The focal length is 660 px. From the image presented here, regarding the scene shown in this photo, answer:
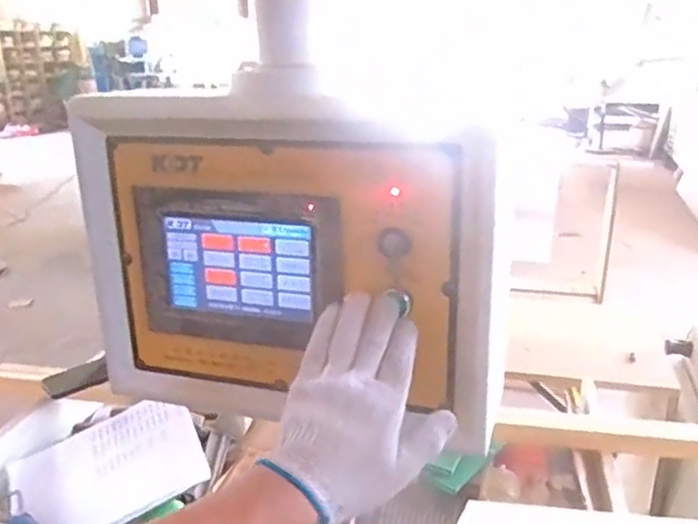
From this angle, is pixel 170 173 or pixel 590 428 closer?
pixel 170 173

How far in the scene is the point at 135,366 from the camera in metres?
0.696

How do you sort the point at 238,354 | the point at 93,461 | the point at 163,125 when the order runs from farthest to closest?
the point at 93,461, the point at 238,354, the point at 163,125

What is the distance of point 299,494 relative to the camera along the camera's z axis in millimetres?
453

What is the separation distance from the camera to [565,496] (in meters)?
1.002

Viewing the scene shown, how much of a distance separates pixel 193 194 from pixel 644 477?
1.183m

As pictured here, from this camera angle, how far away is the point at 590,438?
3.762 feet

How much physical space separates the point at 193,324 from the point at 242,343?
0.054 metres

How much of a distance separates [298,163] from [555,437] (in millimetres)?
818

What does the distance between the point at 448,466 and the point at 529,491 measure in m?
0.132

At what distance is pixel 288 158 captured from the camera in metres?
0.587

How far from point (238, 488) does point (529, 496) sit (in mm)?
699

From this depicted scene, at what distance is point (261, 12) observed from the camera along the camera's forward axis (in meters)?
0.596

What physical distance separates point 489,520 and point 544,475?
23.6 centimetres

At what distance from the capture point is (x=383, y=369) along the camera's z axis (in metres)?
0.514

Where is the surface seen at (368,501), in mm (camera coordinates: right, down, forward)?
(14, 174, 475)

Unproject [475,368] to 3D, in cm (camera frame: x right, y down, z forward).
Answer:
(11.0, 9.2, 56.5)

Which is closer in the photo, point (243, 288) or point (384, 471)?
point (384, 471)

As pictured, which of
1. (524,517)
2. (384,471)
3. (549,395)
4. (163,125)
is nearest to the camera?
(384,471)

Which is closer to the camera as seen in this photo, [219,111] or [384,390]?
[384,390]

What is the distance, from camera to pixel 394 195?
557mm

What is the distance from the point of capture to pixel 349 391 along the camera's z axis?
0.491 metres

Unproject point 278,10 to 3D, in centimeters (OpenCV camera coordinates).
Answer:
(-6.5, -22.9, 59.7)
